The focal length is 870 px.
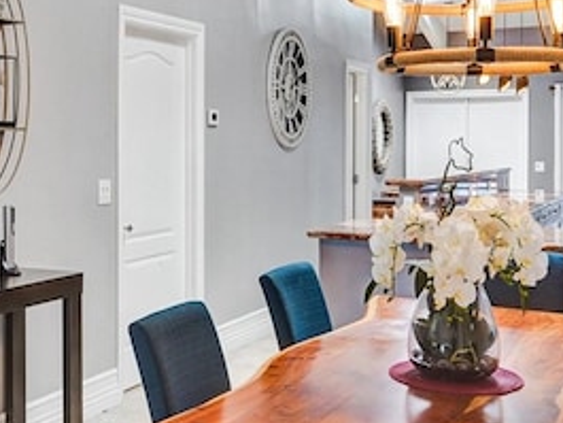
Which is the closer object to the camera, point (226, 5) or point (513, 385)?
point (513, 385)

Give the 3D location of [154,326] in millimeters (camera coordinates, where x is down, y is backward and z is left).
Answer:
(294, -2238, 332)

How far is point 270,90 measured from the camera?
595 cm

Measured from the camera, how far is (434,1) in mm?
10498

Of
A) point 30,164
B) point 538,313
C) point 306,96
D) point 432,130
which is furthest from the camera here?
point 432,130

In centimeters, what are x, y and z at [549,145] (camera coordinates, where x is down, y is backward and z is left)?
(-77, -1023, -301)

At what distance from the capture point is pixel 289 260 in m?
6.38

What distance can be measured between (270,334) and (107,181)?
2.23 m

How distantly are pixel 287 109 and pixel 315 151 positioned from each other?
2.13 feet

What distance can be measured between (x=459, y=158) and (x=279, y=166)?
16.2 feet

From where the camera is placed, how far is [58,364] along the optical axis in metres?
3.98

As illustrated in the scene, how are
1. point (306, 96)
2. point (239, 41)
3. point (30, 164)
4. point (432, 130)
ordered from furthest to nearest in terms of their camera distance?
point (432, 130), point (306, 96), point (239, 41), point (30, 164)

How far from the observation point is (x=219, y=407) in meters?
2.03

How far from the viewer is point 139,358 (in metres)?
2.22

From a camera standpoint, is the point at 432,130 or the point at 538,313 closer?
the point at 538,313

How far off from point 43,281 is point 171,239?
5.75 ft

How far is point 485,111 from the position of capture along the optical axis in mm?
10447

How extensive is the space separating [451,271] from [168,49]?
3.15 m

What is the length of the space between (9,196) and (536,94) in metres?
7.92

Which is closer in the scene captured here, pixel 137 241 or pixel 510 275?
pixel 510 275

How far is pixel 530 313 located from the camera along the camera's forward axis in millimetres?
3209

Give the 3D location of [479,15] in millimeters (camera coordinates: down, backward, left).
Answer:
(-655, -2945, -652)

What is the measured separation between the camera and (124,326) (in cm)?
451
